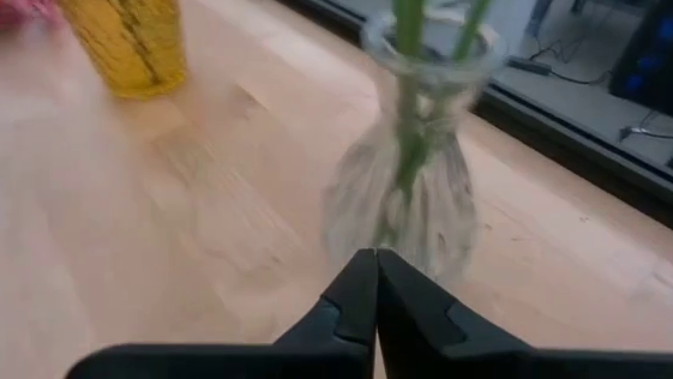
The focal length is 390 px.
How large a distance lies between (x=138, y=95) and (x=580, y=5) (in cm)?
295.2

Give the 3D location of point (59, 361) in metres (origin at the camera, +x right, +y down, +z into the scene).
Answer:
(-0.108, 0.067, 0.150)

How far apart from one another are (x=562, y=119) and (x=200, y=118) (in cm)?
23.4

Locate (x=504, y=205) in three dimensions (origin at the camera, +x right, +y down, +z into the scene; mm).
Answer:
(95, 9, 218)

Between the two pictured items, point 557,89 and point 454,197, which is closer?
point 454,197

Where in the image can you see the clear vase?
(410, 192)

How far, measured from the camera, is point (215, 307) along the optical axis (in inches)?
6.63

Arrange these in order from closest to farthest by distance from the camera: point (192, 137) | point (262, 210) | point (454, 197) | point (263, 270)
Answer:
1. point (454, 197)
2. point (263, 270)
3. point (262, 210)
4. point (192, 137)

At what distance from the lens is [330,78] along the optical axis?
0.995ft

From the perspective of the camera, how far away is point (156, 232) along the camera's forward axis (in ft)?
0.639

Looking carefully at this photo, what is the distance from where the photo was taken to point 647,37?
1.709 meters

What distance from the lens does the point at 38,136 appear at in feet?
0.796

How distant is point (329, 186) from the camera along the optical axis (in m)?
0.222

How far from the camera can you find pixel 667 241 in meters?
0.204

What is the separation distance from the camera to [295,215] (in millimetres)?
206

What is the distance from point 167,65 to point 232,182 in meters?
0.111

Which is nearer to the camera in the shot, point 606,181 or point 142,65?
point 606,181

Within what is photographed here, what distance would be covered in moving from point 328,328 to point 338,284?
1.9 centimetres
